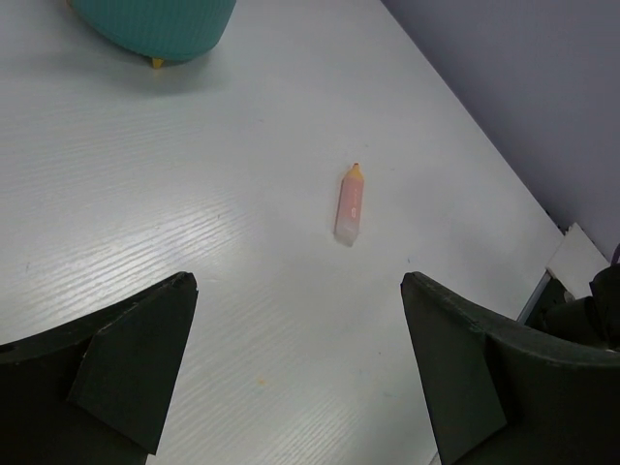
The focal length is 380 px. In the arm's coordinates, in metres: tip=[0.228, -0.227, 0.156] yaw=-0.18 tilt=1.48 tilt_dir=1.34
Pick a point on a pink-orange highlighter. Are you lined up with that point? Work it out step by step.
Pink-orange highlighter: pixel (350, 205)
Spot straight below the gripper: (202, 365)
Gap right in the image: about 0.121 m
Gap up in the image: about 0.170 m
Image right, in the arm's axes = (cos(yaw), sin(yaw)) = (cos(-0.18), sin(-0.18)) = (0.984, -0.179)
Image up, in the arm's axes = (-sin(yaw), cos(yaw)) = (0.179, 0.984)
Move = gap right * image right + gap up * image up = 0.121 * (0.984, -0.179) + 0.170 * (0.179, 0.984) = (0.149, 0.146) m
New position = tip + move = (0.228, -0.227) + (0.149, 0.146) = (0.377, -0.081) m
Distance to move = sqrt(0.149^2 + 0.146^2) = 0.209 m
Lined up (within 0.02 m)? 0.209 >= 0.02, so no
